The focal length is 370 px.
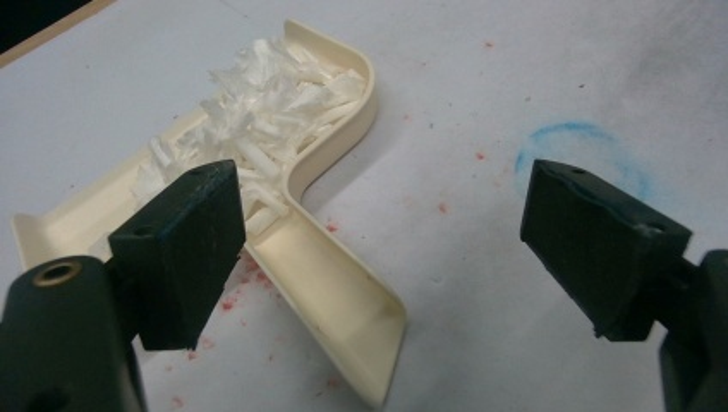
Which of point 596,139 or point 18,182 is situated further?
point 18,182

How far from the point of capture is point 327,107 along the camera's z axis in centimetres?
16.8

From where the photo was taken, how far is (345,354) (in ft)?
0.42

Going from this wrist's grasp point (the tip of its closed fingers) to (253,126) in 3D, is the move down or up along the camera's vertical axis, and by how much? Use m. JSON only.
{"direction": "up", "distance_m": 0.029}

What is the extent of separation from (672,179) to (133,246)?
6.58 inches

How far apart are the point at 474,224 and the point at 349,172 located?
2.35 inches

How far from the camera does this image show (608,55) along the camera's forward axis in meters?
0.17

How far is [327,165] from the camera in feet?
0.55

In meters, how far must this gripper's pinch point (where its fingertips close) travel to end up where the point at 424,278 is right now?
0.04

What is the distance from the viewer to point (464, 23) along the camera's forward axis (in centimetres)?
20.5

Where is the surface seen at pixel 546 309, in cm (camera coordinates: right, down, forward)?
(5.9, 3.4, 12.1)

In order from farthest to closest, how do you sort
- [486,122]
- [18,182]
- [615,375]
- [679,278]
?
[18,182]
[486,122]
[615,375]
[679,278]

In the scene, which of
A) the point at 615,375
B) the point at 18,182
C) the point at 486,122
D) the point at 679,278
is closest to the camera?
the point at 679,278

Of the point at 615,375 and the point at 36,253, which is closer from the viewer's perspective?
the point at 615,375

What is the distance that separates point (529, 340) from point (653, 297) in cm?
5.4

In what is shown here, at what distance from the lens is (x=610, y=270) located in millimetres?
74

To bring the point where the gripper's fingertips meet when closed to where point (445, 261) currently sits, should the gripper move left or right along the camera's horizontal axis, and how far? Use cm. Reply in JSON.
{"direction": "right", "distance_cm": 2.5}

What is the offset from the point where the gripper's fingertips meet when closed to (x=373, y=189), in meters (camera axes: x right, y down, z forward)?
(-0.001, -0.003, 0.053)

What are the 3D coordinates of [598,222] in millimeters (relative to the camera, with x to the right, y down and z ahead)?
(48, 3, 75)

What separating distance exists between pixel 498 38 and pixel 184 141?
0.16m

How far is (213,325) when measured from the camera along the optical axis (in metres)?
0.14

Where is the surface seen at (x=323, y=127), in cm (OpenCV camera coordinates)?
(-1.8, -3.5, 16.6)

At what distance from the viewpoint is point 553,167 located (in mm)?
93

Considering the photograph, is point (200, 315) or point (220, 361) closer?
point (200, 315)

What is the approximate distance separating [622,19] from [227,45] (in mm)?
230

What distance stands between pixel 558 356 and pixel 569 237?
0.164ft

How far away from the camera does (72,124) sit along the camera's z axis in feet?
0.80
